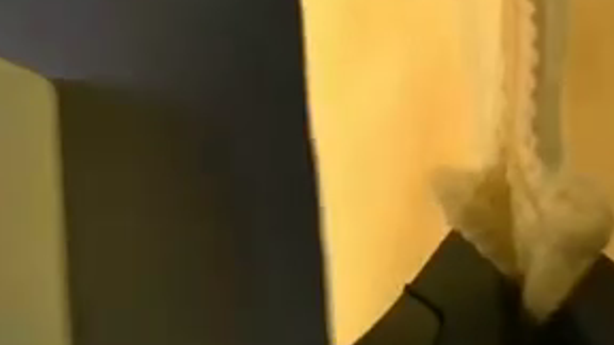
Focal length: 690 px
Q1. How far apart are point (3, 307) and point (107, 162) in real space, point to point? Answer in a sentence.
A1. The actual distance between point (3, 307) and point (107, 162) is close to 6.3 centimetres.

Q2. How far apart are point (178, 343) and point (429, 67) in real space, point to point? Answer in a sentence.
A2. The actual distance between point (178, 343) and point (429, 67) is close to 13.8 centimetres.

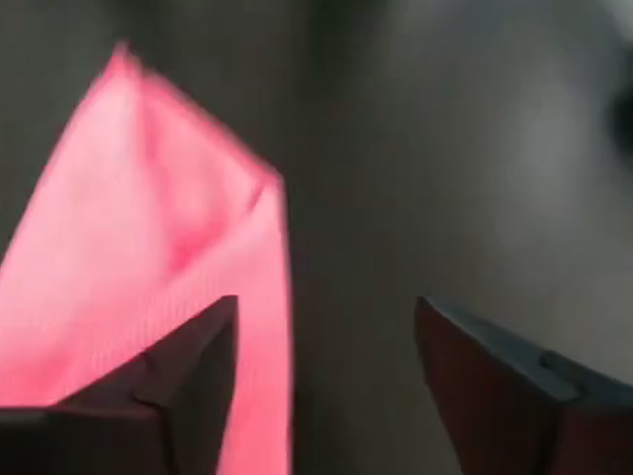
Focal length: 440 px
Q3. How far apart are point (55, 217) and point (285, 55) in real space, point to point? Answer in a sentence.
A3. The actual distance between point (55, 217) and point (285, 55) is close to 12.3 centimetres.

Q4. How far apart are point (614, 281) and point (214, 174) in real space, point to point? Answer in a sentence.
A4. The actual distance between point (614, 281) and point (214, 174) is close to 19.2 centimetres.

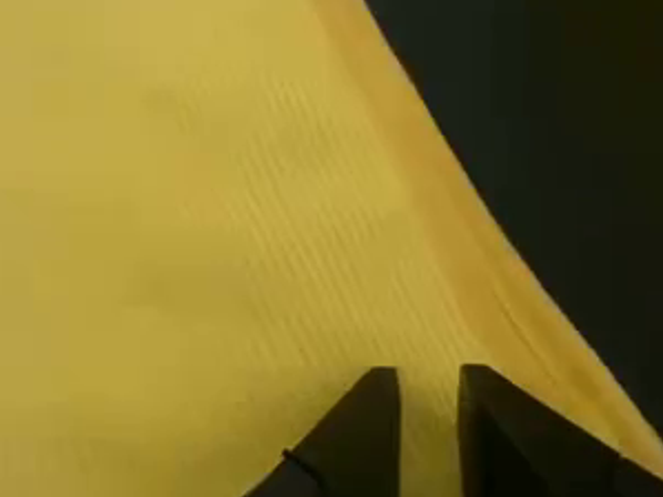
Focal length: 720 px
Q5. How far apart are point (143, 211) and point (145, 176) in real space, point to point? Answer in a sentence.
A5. The actual distance between point (143, 211) and point (145, 176) is close to 0.7 centimetres.

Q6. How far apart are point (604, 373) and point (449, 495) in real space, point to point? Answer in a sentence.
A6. The actual distance between point (604, 373) and point (449, 495) is close to 3.9 centimetres.

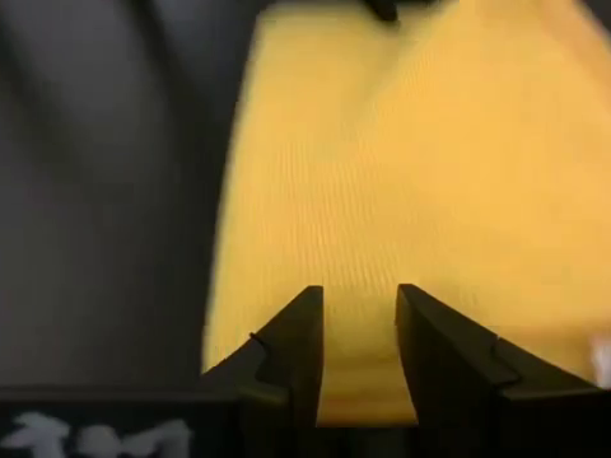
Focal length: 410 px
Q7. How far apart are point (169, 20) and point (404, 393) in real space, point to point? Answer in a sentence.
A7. The actual distance between point (169, 20) and point (404, 393) is close to 26.9 centimetres.

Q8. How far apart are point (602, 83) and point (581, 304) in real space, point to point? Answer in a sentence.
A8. The actual distance between point (602, 83) and point (581, 304) is close to 10.5 centimetres.

